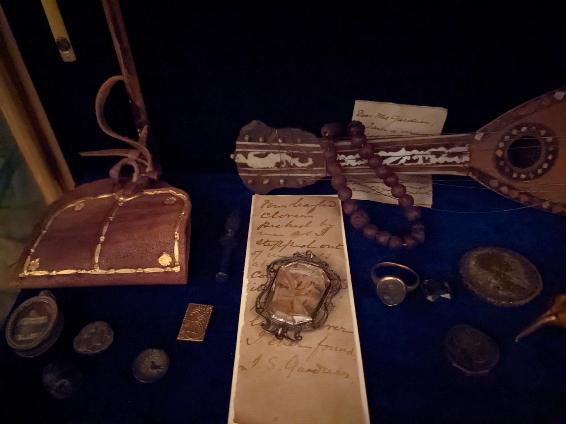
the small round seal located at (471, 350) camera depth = 224 mm.
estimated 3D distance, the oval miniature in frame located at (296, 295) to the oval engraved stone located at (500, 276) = 113 mm.
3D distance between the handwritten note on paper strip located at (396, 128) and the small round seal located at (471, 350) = 133 mm.
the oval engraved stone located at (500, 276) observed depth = 246 mm.
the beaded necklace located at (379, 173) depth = 268 mm.
